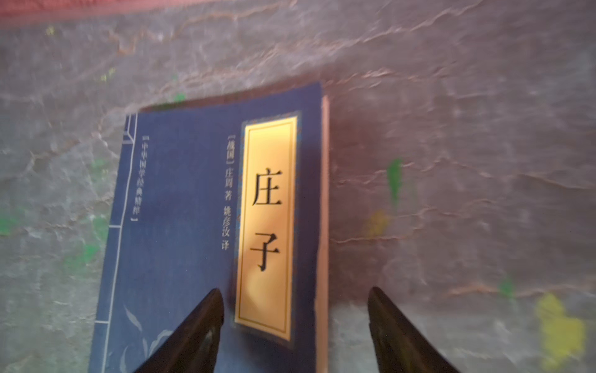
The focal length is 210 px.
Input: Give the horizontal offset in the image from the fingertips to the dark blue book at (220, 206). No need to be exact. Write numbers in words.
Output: Left by four centimetres
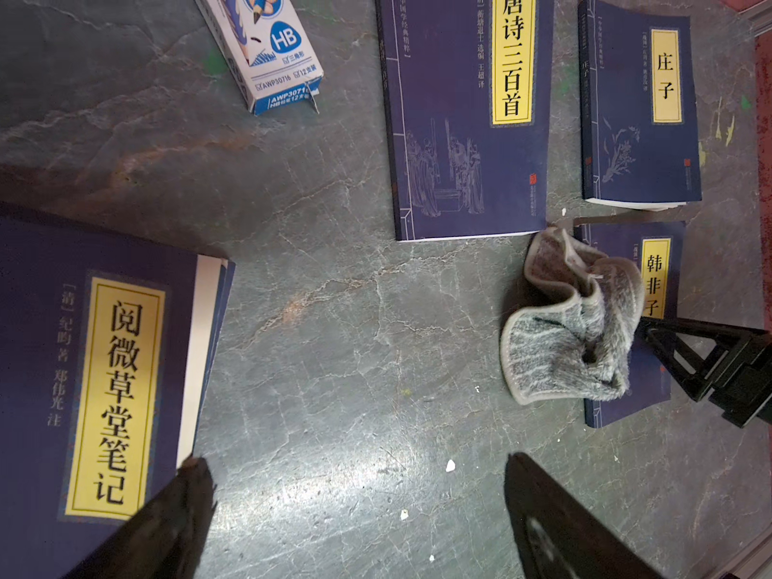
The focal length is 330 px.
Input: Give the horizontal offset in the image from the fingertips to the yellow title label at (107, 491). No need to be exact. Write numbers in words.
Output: Left by eleven centimetres
